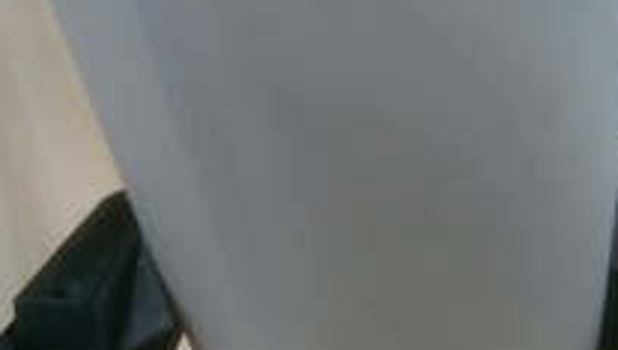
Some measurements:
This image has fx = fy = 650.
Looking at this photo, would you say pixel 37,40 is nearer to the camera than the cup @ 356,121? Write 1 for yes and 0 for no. 0
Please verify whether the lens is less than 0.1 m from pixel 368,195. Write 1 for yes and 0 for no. 1
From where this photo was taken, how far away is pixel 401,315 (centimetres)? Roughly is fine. 6 cm, roughly.
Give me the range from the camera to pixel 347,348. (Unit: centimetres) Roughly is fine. About 6 cm from the camera.
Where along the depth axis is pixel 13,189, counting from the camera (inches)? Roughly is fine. 9 in.
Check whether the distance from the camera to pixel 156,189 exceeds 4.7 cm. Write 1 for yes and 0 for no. 1
